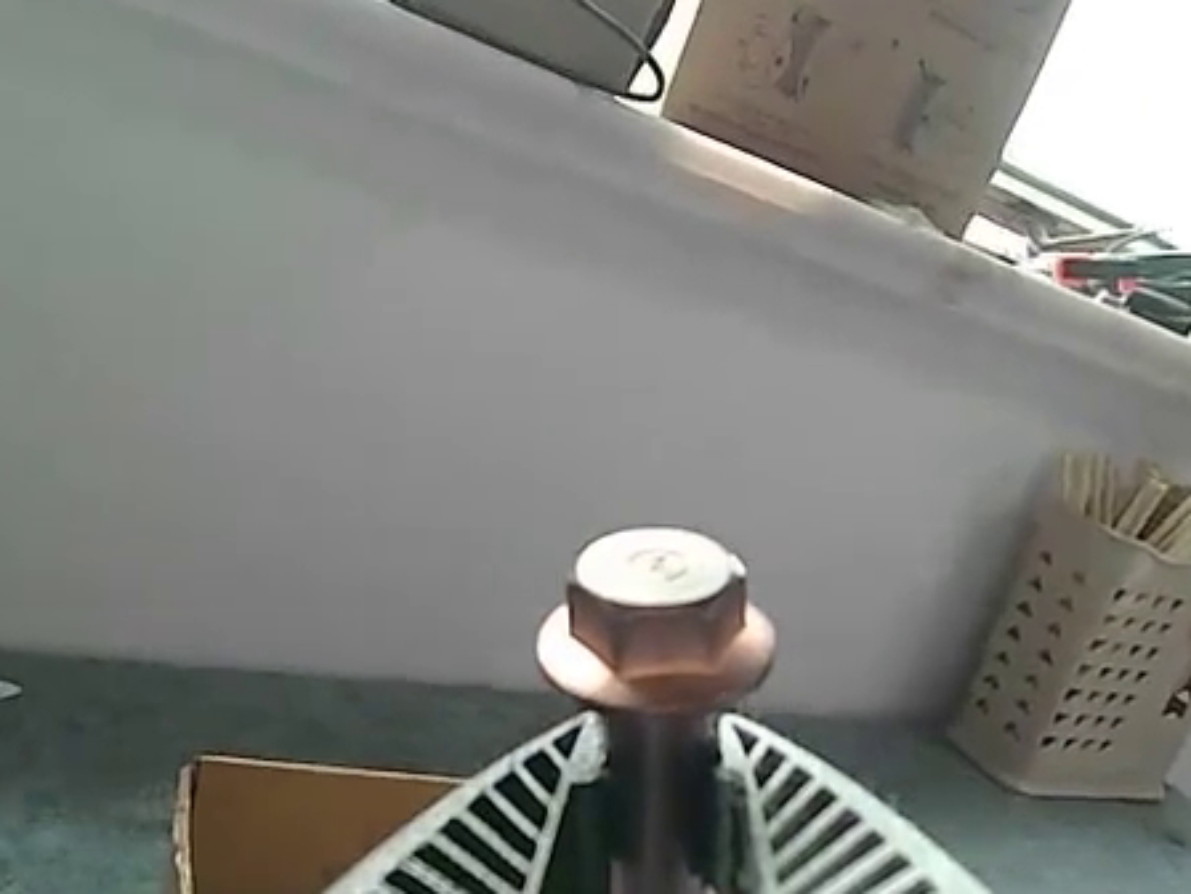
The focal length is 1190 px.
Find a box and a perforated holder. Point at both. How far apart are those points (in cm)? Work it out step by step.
Box: pixel (264, 831), depth ≈ 36.1 cm
Perforated holder: pixel (1109, 650), depth ≈ 66.3 cm
Offset across the image ≈ 35.8 cm
Depth offset = 66.3 - 36.1 = 30.2 cm
Distance = √(offset across the image² + depth offset²) = √(35.8² + 30.2²) = 46.8 cm
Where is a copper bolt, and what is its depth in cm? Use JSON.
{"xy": [655, 642], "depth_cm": 11.2}
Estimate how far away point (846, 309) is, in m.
0.572
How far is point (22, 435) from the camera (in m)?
0.431
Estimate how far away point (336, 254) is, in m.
0.453
